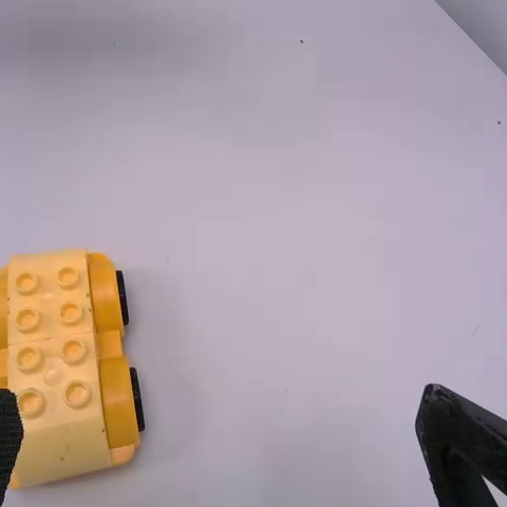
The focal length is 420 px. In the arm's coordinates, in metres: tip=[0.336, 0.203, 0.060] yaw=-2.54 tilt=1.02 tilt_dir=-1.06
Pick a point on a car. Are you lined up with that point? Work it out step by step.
Car: at (56, 365)
Going straight down, the gripper lands at: (184, 460)
Gap right in the picture ≈ -0.051 m
Gap up in the picture ≈ 0.026 m
Picture right, in the arm's axes = (cos(yaw), sin(yaw)) = (cos(-2.54), sin(-2.54)) = (-0.824, -0.566)
Picture up, in the arm's axes = (-sin(yaw), cos(yaw)) = (0.566, -0.824)
Move = gap right × picture right + gap up × picture up = -0.051 × (-0.824, -0.566) + 0.026 × (0.566, -0.824) = (0.057, 0.007) m
Goal = tip + move = (0.336, 0.203) + (0.057, 0.007) = (0.393, 0.210) m
Distance to move = √(0.057² + 0.007²) = 0.057 m
Lined up (within 0.02 m)? 0.057 ≥ 0.02, so no
